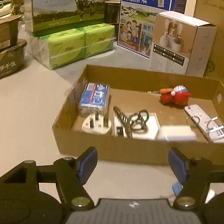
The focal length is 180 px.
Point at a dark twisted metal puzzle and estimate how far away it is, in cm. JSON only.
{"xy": [132, 120], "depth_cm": 34.5}
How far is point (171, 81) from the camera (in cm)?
42.5
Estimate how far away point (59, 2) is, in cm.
44.5
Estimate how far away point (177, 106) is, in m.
0.42
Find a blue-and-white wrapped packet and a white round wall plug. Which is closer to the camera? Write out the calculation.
Blue-and-white wrapped packet: pixel (95, 98), depth ≈ 35.3 cm
White round wall plug: pixel (97, 124), depth ≈ 31.4 cm
Depths: 31.4 < 35.3
Closer to the camera: white round wall plug
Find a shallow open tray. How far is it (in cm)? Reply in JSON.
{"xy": [153, 151], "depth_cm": 25.8}
